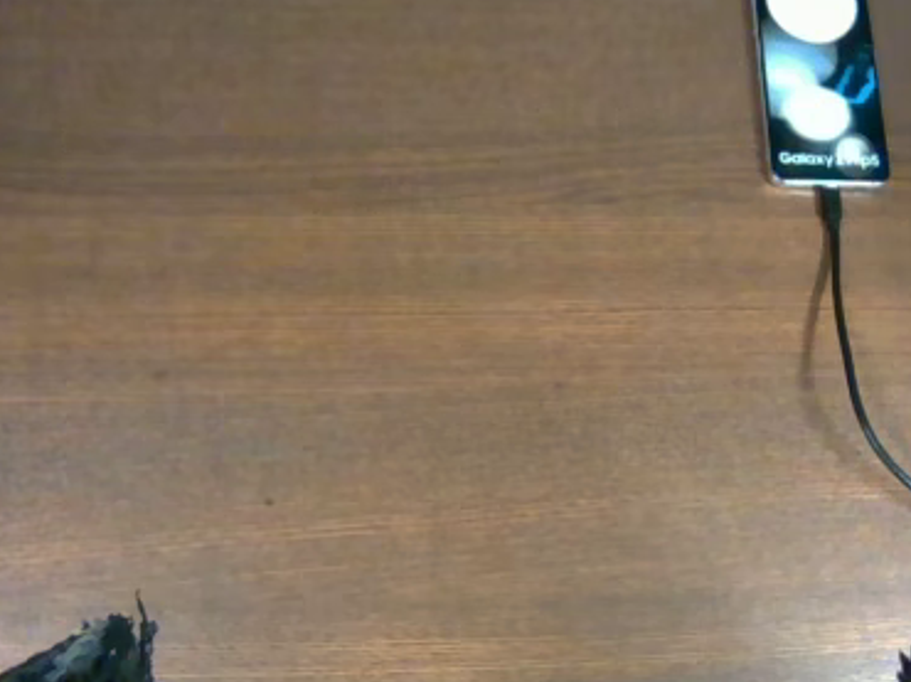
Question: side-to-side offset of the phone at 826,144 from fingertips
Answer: That's 16.2 centimetres to the right.

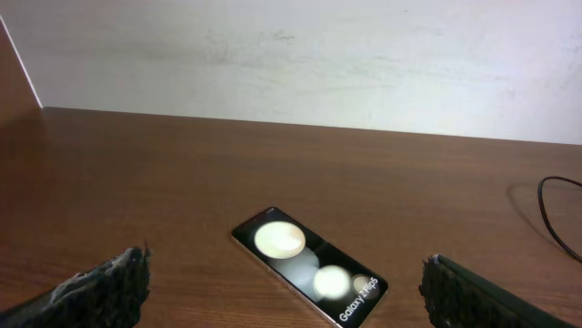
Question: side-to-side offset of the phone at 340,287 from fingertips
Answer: That's 4.7 centimetres to the right.

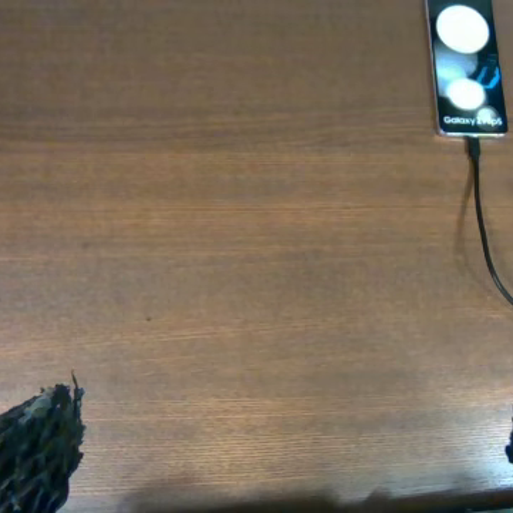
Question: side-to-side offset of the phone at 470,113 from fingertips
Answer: That's 16.2 centimetres to the right.

